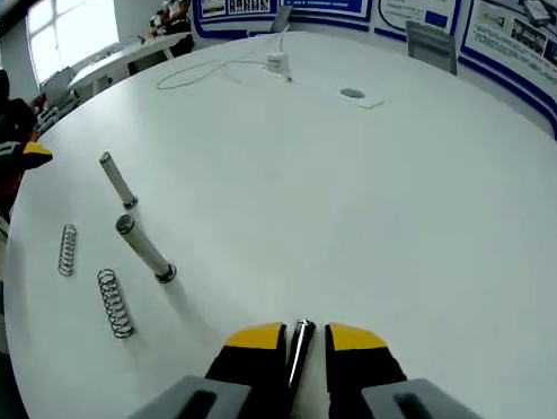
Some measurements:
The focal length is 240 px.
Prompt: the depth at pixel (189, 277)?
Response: 151 mm

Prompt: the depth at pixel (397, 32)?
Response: 1373 mm

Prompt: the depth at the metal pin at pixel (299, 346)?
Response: 112 mm

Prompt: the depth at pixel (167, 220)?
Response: 184 mm

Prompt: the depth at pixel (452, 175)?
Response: 206 mm

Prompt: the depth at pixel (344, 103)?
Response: 313 mm

